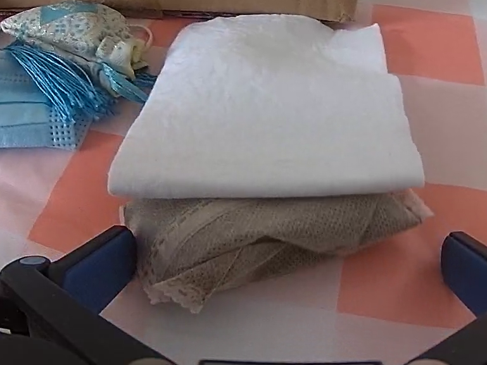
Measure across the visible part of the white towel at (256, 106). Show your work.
Real size: about 8.7 cm
Opposite edges: (144, 107), (403, 105)
Size in the image = sqrt((403 - 144)^2 + (107 - 105)^2) = 259 px
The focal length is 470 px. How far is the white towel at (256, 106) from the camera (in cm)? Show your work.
Depth = focal length * real size / size in the image = 470 * 8.7 / 259 = 15.8 cm
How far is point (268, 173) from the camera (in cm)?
13.8
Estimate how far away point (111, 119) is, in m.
0.19
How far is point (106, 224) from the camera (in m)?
0.16
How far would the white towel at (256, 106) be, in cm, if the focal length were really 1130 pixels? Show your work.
Depth = focal length * real size / size in the image = 1130 * 8.7 / 259 = 38.0 cm
